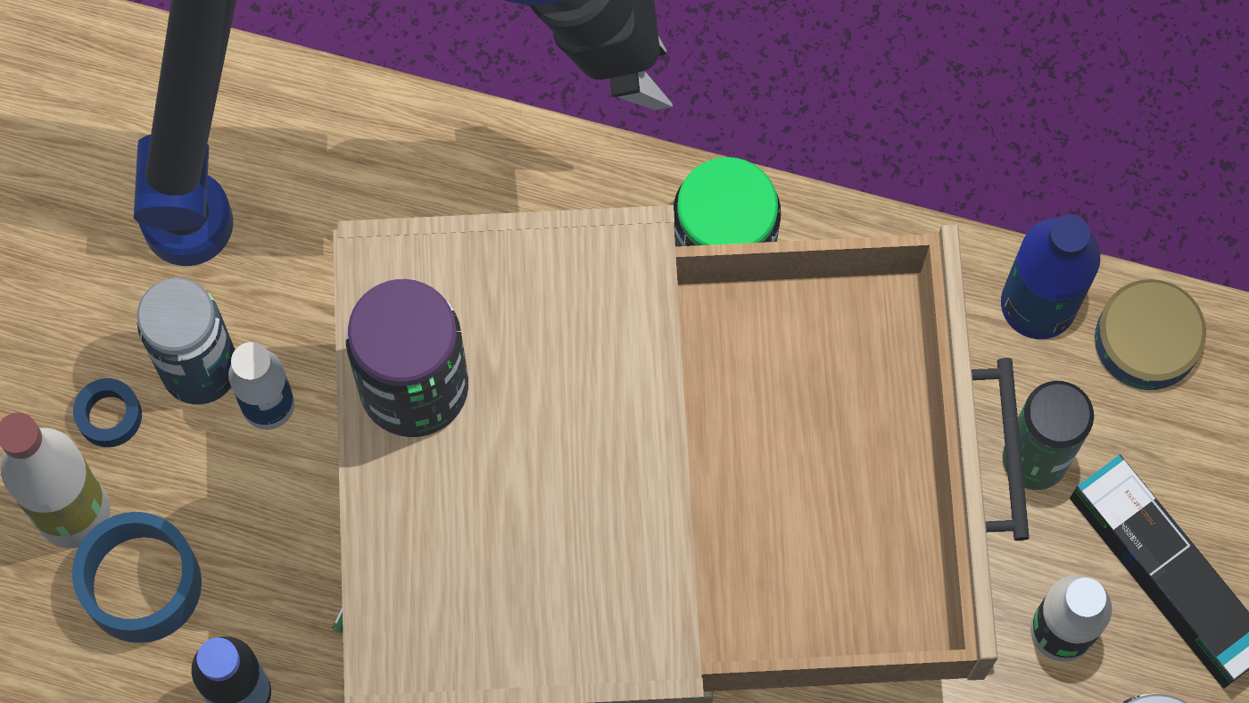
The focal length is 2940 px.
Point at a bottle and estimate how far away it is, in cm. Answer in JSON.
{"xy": [260, 386], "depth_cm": 226.1}
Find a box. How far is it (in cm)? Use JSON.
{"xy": [1168, 567], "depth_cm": 228.3}
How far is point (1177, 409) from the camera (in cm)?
236.2
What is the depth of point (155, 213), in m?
2.289
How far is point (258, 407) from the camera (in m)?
2.290
